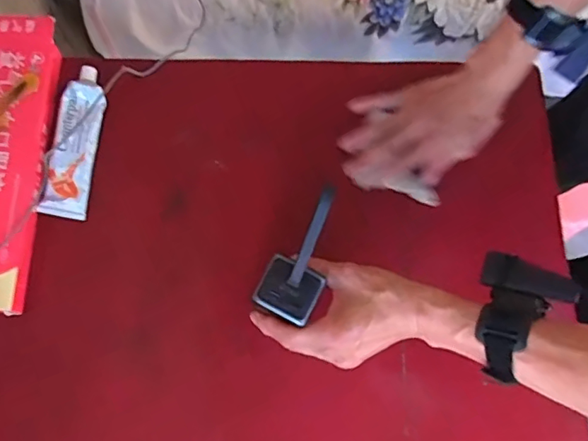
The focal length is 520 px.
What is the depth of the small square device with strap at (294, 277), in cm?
41.4
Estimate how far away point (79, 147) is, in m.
0.58
